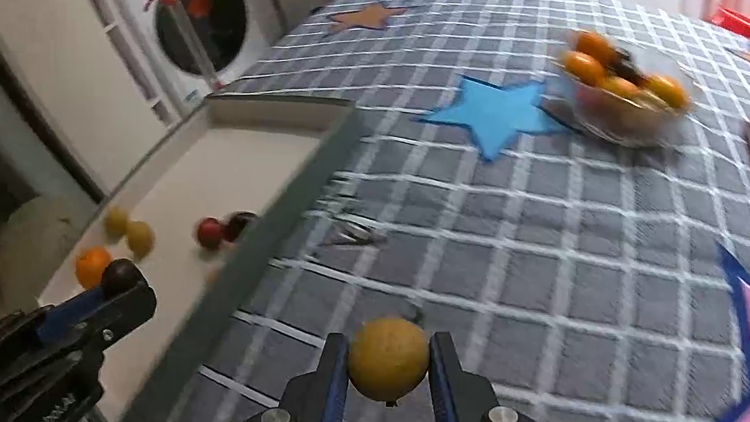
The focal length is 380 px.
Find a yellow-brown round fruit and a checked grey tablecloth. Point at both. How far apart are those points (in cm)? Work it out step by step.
Yellow-brown round fruit: at (388, 358), depth ≈ 10.6 cm
Checked grey tablecloth: at (521, 248), depth ≈ 21.6 cm
Difference across the image ≈ 8.5 cm
Depth difference = 21.6 - 10.6 = 11.0 cm
Total distance = √(difference across the image² + depth difference²) = √(8.5² + 11.0²) = 13.9 cm
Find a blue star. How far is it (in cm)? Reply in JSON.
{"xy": [493, 112], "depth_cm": 29.7}
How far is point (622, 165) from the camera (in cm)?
23.4
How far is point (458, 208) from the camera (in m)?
0.243
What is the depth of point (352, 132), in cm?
29.0
